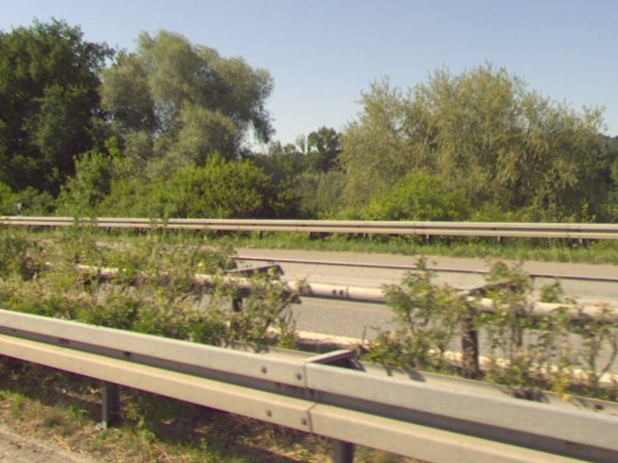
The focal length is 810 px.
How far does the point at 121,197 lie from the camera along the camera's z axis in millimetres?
36844

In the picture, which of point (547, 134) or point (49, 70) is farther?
point (49, 70)

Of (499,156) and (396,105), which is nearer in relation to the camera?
(499,156)

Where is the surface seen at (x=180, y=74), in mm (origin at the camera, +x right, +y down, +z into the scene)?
(-8941, -10670, 56408)

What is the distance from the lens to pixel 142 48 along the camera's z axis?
2331 inches

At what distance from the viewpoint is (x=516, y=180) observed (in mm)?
32319

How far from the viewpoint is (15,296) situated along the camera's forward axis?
1096cm

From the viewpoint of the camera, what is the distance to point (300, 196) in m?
33.8

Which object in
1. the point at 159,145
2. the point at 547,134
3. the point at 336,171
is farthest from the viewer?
the point at 159,145

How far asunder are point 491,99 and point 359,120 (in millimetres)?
6221

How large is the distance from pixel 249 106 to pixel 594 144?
2975cm

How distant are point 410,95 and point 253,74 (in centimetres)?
2933

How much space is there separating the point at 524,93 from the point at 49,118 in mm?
35093

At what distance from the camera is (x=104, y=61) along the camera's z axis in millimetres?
63261

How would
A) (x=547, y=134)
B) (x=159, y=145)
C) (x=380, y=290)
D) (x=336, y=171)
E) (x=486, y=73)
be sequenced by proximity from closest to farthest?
(x=380, y=290) → (x=547, y=134) → (x=486, y=73) → (x=336, y=171) → (x=159, y=145)

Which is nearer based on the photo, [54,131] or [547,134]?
[547,134]

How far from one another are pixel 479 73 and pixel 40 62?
34480 mm

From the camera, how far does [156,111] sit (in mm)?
57898

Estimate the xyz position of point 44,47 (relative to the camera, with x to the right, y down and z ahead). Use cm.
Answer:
(-1862, -1264, 5727)

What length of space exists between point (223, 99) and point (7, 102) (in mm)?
15066

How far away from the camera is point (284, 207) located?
3117 cm

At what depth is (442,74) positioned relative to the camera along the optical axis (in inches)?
1387

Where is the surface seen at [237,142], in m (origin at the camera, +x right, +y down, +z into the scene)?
(-4.78, -5.81, 54.41)
